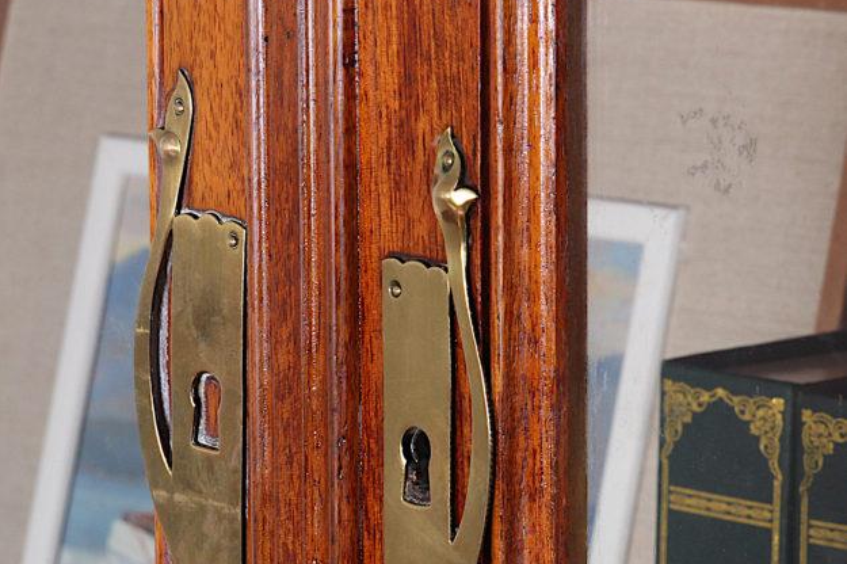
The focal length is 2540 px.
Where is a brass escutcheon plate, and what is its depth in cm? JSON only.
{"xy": [194, 408], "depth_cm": 76.3}
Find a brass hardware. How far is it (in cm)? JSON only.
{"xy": [426, 472], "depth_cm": 72.6}
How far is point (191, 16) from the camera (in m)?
0.748
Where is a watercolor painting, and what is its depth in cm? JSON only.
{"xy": [106, 541], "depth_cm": 81.5}
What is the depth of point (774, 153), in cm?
65.6
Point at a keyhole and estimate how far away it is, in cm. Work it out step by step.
Location: (416, 467)
Edges: (415, 427), (418, 506)
Span in the image = √((418 − 415)² + (506 − 427)²) = 79 px
Real span ≈ 2.2 cm
Depth = focal length × real span / span in the image = 2540 × 2.2 / 79 = 70.7 cm
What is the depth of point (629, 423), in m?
0.691
